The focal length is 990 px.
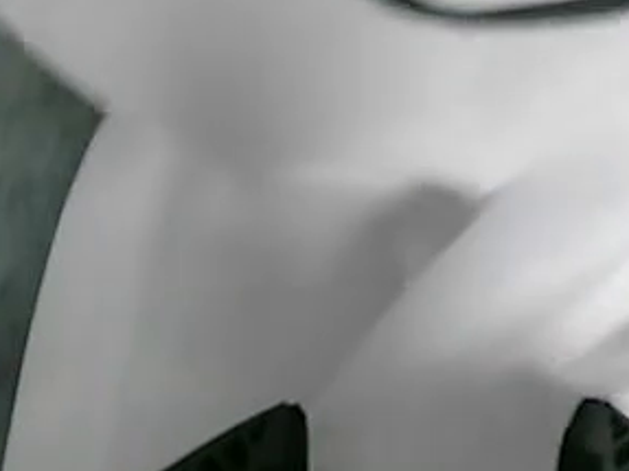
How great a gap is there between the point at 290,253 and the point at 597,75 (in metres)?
0.054

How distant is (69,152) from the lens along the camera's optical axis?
6.85 inches

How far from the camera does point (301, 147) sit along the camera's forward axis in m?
0.156

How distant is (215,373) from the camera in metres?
0.155

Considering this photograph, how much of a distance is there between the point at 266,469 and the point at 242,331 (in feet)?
0.144

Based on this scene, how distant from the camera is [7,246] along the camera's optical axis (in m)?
0.170

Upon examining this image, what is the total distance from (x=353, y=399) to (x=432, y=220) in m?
0.029

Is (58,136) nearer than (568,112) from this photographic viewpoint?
No

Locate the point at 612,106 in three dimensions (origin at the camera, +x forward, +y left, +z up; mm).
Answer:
(140, -43, 19)

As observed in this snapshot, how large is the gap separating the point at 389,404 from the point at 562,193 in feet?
0.127

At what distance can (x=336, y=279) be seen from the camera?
15.1 centimetres

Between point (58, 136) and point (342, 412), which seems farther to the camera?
point (58, 136)

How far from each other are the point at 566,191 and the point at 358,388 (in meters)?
0.041

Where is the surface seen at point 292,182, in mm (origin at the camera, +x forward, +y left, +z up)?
(156, 3, 8)

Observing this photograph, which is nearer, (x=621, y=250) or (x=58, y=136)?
(x=621, y=250)

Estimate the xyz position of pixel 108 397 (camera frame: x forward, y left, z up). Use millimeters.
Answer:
(157, 32, -25)

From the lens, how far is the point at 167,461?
0.500ft

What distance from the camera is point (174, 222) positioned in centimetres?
16.2

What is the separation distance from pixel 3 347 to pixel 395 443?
0.220 feet

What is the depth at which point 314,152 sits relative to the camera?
155 mm

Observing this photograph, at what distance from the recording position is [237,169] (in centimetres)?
16.0
